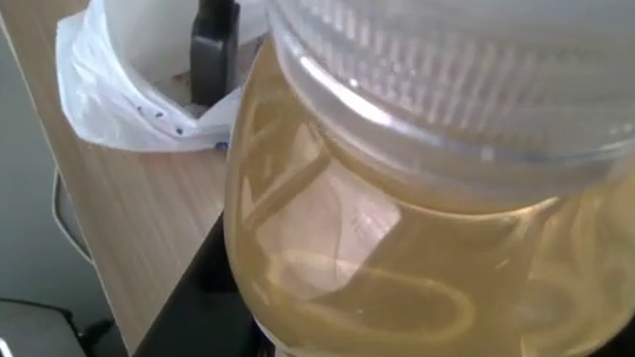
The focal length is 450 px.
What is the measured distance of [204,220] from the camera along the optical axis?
0.429 m

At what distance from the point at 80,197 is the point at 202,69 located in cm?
15.9

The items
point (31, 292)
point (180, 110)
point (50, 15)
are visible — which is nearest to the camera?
point (180, 110)

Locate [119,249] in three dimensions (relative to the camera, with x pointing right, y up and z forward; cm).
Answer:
(-16.6, -6.0, 39.6)

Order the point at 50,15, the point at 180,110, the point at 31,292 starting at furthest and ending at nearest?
1. the point at 31,292
2. the point at 50,15
3. the point at 180,110

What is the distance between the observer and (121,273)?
0.386 m

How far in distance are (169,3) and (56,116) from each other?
6.79 inches

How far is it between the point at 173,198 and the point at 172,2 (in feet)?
0.763

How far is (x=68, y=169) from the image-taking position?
0.423 m

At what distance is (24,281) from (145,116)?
81.1 cm

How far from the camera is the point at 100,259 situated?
0.388 meters

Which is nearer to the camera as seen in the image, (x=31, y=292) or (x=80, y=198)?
(x=80, y=198)

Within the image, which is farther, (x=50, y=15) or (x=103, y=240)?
(x=50, y=15)

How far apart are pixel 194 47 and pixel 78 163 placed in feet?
0.491

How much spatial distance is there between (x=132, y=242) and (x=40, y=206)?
2.776ft

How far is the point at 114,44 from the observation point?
1.302 feet

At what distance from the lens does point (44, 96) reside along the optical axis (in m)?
0.456

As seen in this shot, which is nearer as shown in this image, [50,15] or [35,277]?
[50,15]

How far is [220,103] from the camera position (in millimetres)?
411

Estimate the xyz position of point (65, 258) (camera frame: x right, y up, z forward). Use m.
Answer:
(-0.558, -0.177, 1.051)

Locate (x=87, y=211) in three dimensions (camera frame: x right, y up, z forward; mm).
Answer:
(-198, -28, 407)

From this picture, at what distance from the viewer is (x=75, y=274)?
103.6 cm

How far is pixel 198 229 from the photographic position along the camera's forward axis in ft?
1.392
